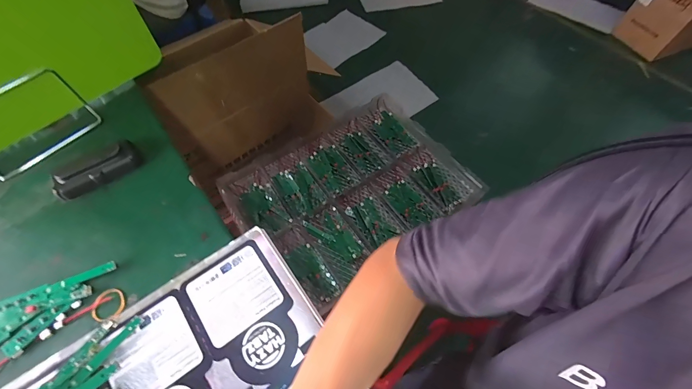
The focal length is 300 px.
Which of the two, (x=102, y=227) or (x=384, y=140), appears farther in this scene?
(x=384, y=140)

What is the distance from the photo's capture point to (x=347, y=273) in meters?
0.695

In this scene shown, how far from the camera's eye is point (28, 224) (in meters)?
0.390

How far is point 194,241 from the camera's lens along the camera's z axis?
1.264ft

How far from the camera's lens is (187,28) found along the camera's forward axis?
1.204 meters

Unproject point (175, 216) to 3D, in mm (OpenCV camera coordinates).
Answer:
(-224, 29, 400)

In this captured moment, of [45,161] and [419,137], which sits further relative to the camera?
[419,137]

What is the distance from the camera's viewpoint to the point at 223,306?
1.090ft

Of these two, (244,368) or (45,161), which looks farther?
(45,161)

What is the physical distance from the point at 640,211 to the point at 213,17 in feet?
4.901

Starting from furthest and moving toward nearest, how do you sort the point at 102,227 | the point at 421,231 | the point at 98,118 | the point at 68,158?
the point at 98,118, the point at 68,158, the point at 102,227, the point at 421,231

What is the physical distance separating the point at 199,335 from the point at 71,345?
13.1cm

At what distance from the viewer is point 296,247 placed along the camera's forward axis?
27.88 inches

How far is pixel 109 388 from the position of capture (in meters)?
0.295

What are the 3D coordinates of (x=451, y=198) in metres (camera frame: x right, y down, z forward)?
(0.268, 0.009, 0.773)

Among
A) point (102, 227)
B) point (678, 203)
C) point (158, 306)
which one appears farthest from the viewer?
point (102, 227)

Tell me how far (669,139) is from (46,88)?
2.314 ft

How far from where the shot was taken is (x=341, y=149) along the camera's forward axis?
84.9 cm

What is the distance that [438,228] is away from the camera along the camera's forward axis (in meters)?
0.282

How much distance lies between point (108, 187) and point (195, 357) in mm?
268

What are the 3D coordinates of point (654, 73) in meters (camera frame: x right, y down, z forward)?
(2.005, -0.783, 1.980)

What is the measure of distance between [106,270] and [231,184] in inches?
17.97

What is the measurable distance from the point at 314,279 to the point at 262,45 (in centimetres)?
60.2
